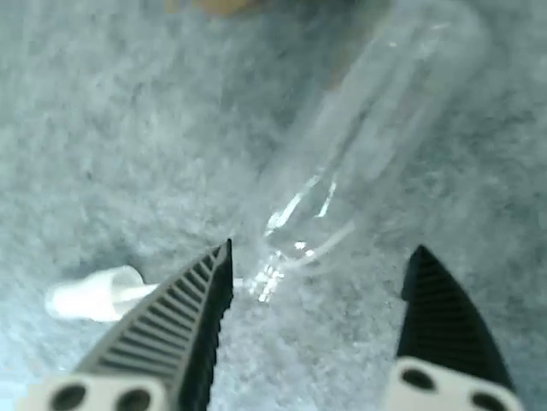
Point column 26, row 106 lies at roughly 0.158 meters from the camera.
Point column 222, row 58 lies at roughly 0.145 meters from the camera.
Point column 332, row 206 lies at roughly 0.157 meters from the camera.
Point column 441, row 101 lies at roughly 0.141 meters from the camera.
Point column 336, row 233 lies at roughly 0.160 meters from the camera.
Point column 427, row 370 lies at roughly 0.075 meters from the camera.
